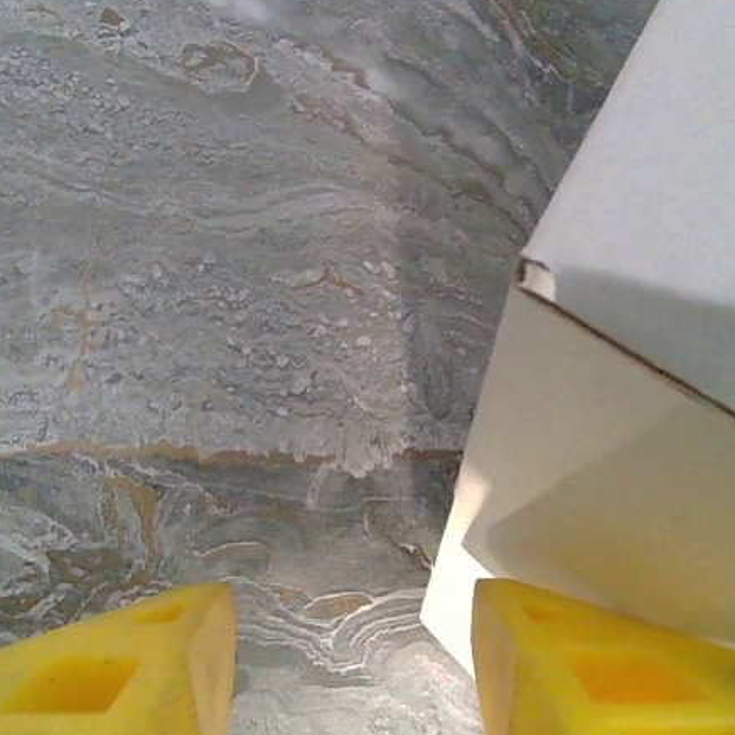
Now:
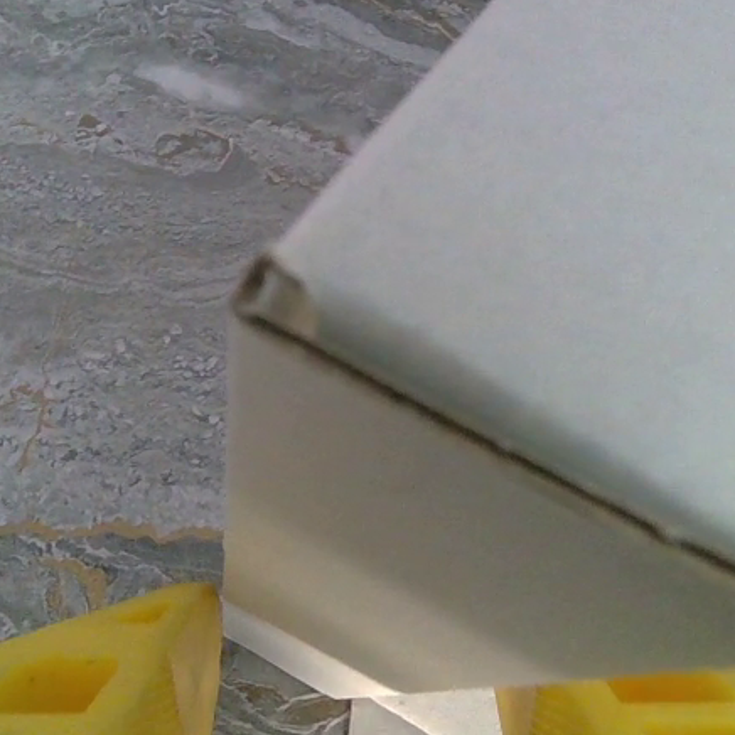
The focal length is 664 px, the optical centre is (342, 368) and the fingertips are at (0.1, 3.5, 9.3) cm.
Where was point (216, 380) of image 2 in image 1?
[248, 311]
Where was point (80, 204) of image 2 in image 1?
[107, 113]
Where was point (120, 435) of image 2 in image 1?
[161, 361]
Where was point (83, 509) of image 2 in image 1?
[130, 431]
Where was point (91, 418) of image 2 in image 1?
[133, 343]
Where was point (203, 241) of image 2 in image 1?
[231, 168]
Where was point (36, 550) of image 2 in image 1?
[89, 467]
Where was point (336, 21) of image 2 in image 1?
out of view
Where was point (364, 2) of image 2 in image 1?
out of view
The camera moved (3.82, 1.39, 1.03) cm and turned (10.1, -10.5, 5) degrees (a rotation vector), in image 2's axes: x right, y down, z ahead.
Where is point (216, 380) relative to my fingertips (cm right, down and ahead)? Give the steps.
In image 1: (248, 311)
Lens distortion: small
Corrected for the turn = (248, 311) rotated by (-10.1, 10.5, -5) degrees = (371, 432)
Parallax in x = 371 - 216 = 155 px
Pixels from centre = 371 - 342 = 29 px
Depth = (focal length * move right - pixels from centre * move ahead) / parallax = (664 * 3.82 - 29 * 1.03) / 155 = (2536.48 - 29.87) / 155 = 2506.61 / 155 = 16.2 cm
Right of the camera = (x - centre x) * depth / focal length = (216 - 342) * 16.2 / 664 = -3.1 cm
Down from the camera = (y - centre y) * depth / focal length = (380 - 368) * 16.2 / 664 = 0.3 cm
From the fingertips = (right, down, depth) - fingertips = (-3.1, 0.3, 16.2) - (0.1, 3.5, 9.3) = (-3.2, -3.2, 6.9) cm
Is that point where the fingertips would close? no
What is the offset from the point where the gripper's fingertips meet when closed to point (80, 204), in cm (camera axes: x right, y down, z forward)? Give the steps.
In image 1: (107, 113)
Lens distortion: small
Corrected for the turn = (107, 113) rotated by (-10.1, 10.5, -5) degrees = (230, 263)
Parallax in x = 230 - 80 = 150 px
Pixels from centre = 230 - 342 = -112 px
Depth = (focal length * move right - pixels from centre * move ahead) / parallax = (664 * 3.82 - (-112) * 1.03) / 150 = (2536.48 - (-115.36)) / 150 = 2651.84 / 150 = 17.7 cm
Right of the camera = (x - centre x) * depth / focal length = (80 - 342) * 17.7 / 664 = -7.0 cm
Down from the camera = (y - centre y) * depth / focal length = (204 - 368) * 17.7 / 664 = -4.4 cm
From the fingertips = (right, down, depth) - fingertips = (-7.0, -4.4, 17.7) - (0.1, 3.5, 9.3) = (-7.1, -7.9, 8.4) cm
Is that point where the fingertips would close? no
